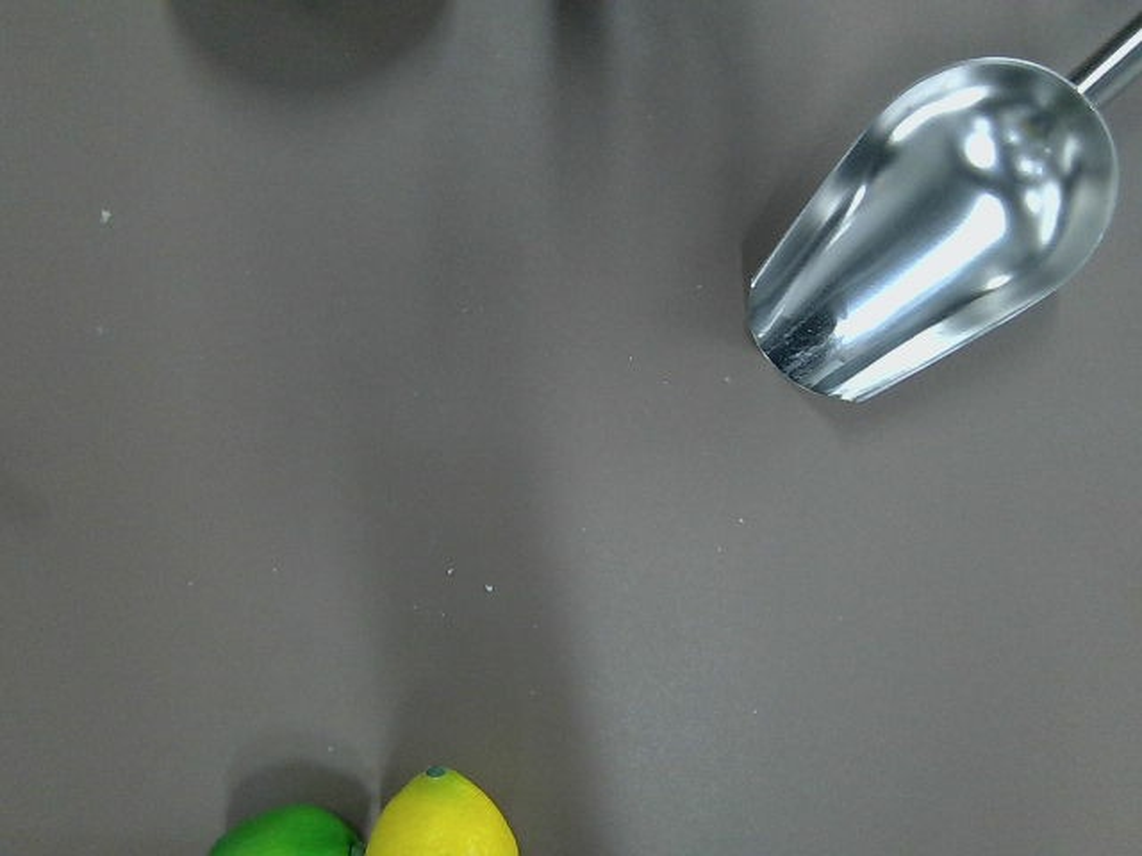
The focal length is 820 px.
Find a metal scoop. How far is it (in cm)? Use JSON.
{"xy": [969, 200], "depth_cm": 32.9}
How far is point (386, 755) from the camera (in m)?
0.383
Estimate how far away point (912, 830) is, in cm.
36.9
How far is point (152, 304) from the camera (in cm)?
38.0
